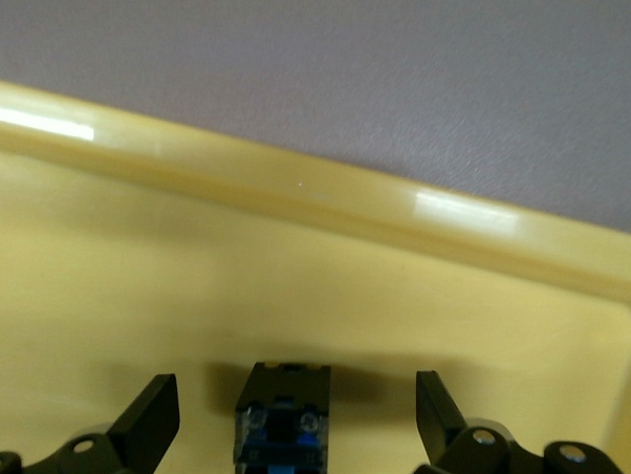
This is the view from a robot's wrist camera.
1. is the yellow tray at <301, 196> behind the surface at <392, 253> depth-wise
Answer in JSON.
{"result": false}
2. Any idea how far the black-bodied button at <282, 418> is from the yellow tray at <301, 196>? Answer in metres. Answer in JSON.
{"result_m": 0.069}
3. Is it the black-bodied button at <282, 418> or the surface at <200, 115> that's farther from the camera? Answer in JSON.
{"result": "surface at <200, 115>"}
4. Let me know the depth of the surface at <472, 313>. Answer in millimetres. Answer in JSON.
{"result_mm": 150}
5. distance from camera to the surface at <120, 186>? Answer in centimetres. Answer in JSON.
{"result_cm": 15.2}
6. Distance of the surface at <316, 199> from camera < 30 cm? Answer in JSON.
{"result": true}
